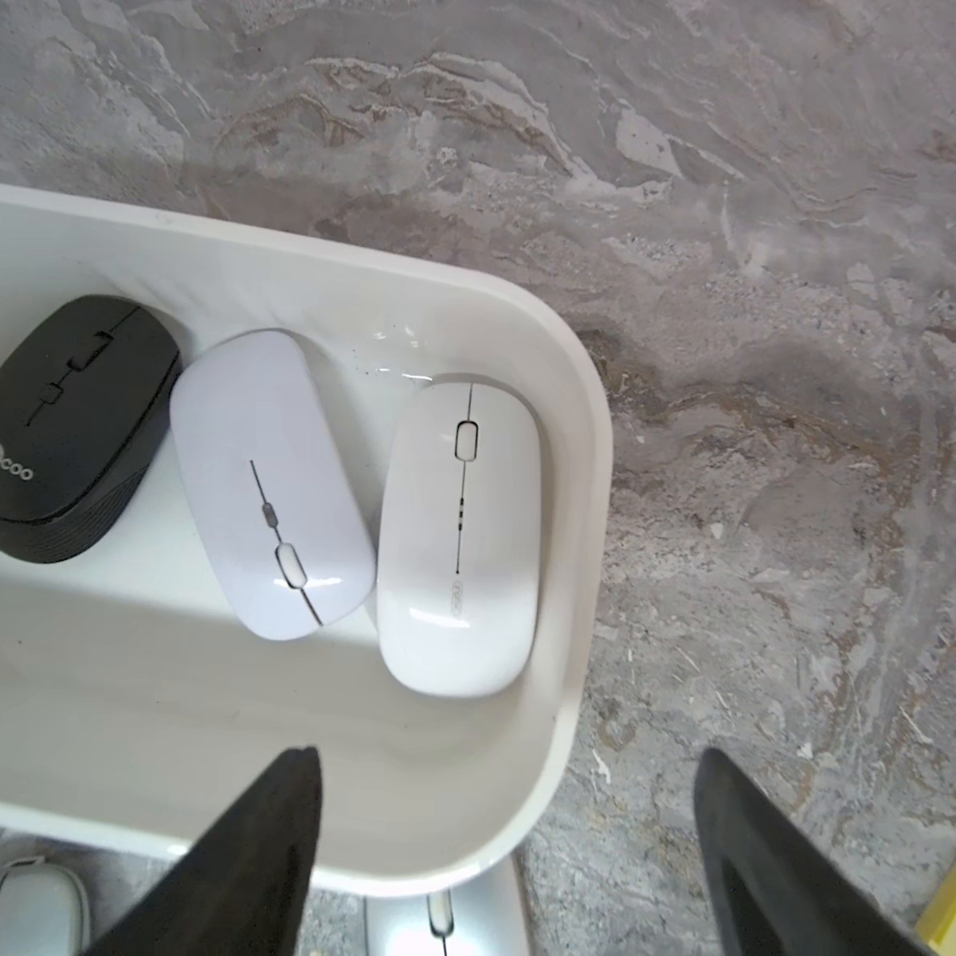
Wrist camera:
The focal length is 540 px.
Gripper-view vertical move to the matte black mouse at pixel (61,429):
up
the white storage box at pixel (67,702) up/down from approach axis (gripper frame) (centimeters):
7 down
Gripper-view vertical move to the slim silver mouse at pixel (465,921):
down
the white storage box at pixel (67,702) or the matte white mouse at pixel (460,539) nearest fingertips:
matte white mouse
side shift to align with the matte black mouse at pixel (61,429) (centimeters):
16 left
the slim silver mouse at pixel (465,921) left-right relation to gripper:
left
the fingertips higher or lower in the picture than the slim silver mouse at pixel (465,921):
higher
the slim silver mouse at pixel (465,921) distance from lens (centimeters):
18
